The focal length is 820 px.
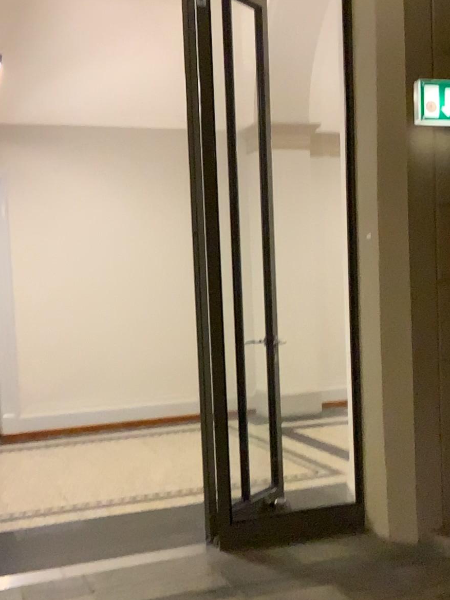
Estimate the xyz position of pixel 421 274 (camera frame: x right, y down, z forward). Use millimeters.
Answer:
(1030, -132, 4324)

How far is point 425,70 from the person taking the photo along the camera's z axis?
14.0ft

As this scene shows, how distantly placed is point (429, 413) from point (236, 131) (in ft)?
6.25

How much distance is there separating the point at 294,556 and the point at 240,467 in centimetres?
58

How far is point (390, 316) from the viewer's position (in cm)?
432

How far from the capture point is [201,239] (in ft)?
14.0

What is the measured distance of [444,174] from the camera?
434 centimetres

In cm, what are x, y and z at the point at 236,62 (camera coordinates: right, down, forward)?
(6, -134, 473)

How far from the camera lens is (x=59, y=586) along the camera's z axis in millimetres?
3779

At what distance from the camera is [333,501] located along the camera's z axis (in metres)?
4.68

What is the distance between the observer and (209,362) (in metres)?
4.32

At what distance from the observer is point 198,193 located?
4.26 metres

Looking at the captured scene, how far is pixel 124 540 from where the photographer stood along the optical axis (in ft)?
14.3

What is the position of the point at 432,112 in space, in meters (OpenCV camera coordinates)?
(1.07, -0.96, 4.27)
